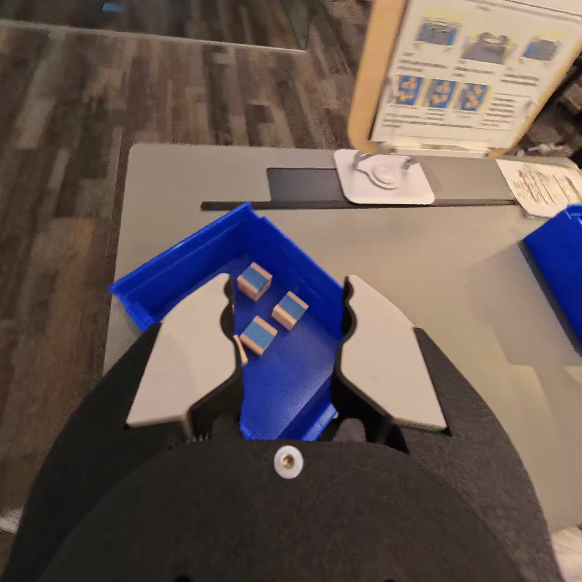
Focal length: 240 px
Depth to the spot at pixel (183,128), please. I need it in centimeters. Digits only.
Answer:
157.1
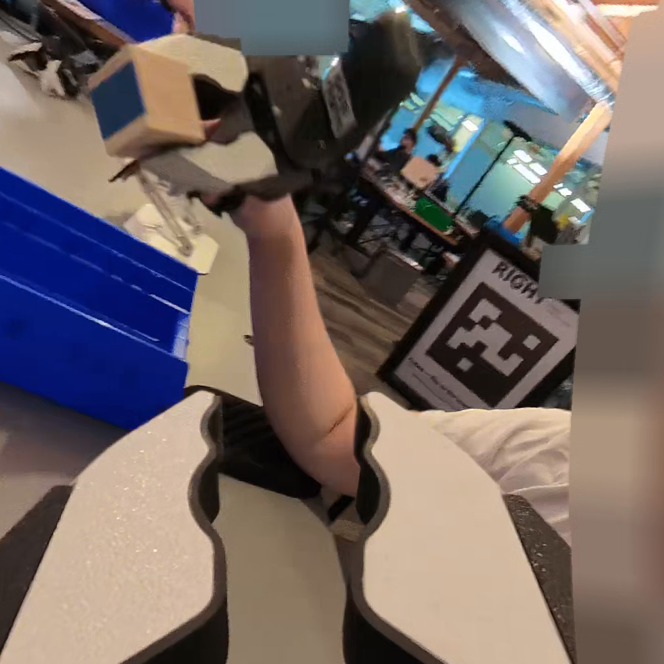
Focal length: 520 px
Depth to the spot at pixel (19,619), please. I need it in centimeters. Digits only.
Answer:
6.0
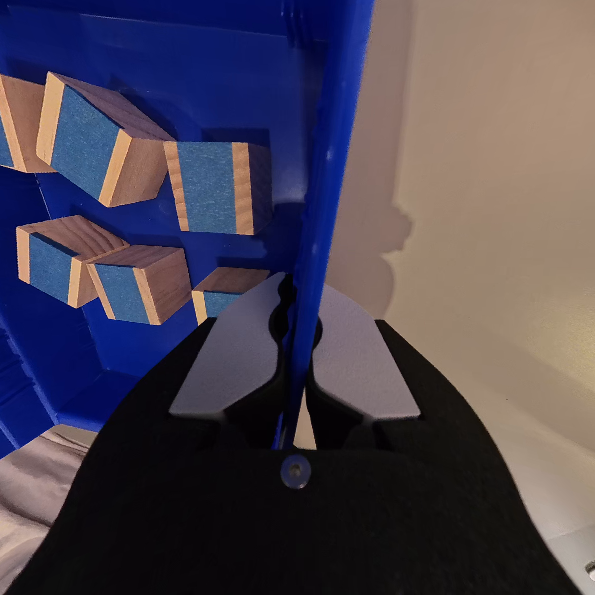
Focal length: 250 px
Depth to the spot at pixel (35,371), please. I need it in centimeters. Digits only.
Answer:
18.7
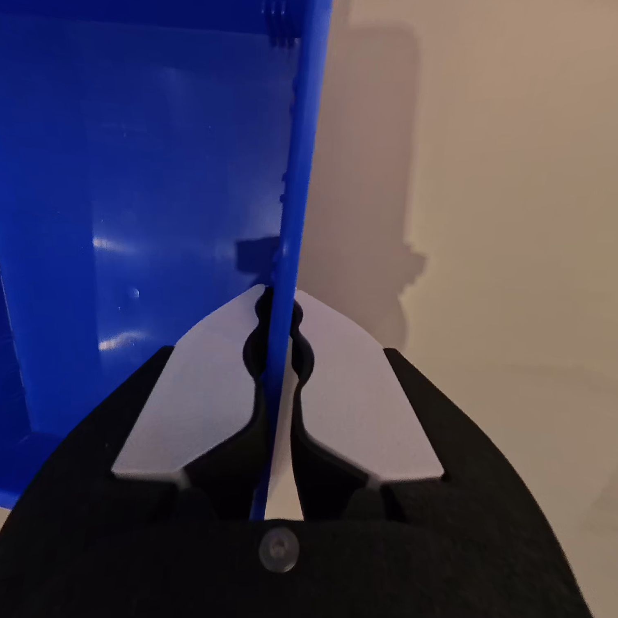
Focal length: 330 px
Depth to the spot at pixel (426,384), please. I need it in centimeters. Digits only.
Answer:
8.5
